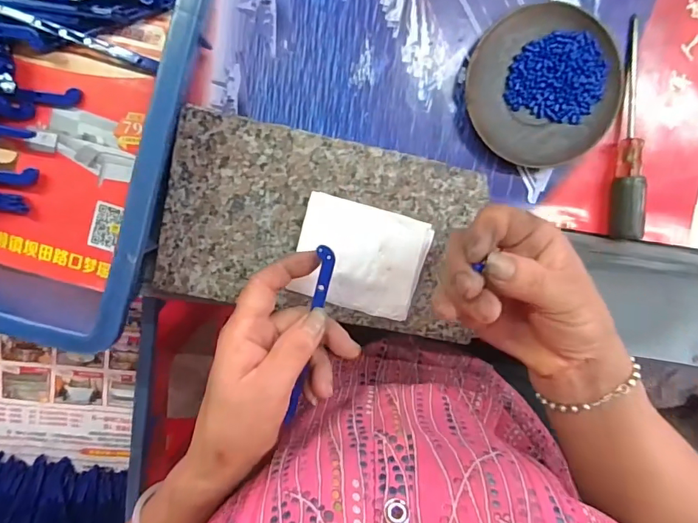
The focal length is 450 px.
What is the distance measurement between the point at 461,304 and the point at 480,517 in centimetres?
12.1

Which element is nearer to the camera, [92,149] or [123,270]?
[123,270]

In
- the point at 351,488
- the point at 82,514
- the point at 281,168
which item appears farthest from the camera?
the point at 82,514

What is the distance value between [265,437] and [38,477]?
0.45 metres

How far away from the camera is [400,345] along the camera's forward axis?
0.46 meters

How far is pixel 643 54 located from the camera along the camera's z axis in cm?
34.7

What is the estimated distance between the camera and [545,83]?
0.34 metres

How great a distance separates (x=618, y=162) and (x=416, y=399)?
0.24 metres

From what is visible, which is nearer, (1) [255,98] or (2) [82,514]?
(1) [255,98]

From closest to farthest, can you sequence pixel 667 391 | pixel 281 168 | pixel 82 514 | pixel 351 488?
pixel 351 488 < pixel 281 168 < pixel 82 514 < pixel 667 391

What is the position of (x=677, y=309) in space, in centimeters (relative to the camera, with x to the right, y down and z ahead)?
(27.5, 4.0, 37.5)

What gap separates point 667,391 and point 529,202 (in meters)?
1.00

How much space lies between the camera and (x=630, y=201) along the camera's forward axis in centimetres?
34.3

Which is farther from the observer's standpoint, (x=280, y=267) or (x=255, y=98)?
(x=255, y=98)

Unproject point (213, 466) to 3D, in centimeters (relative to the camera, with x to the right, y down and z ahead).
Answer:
(-8.1, 12.2, 26.6)

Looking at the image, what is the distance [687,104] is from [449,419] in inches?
12.21

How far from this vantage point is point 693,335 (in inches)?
14.91

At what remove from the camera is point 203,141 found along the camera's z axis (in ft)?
1.04

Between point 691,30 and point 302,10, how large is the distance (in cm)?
30.1

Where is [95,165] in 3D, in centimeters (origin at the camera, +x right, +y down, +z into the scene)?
(-18.9, -7.1, 33.3)

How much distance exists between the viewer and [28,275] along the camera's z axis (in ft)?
1.14

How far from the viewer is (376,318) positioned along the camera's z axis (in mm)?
343

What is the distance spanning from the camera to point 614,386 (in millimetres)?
281
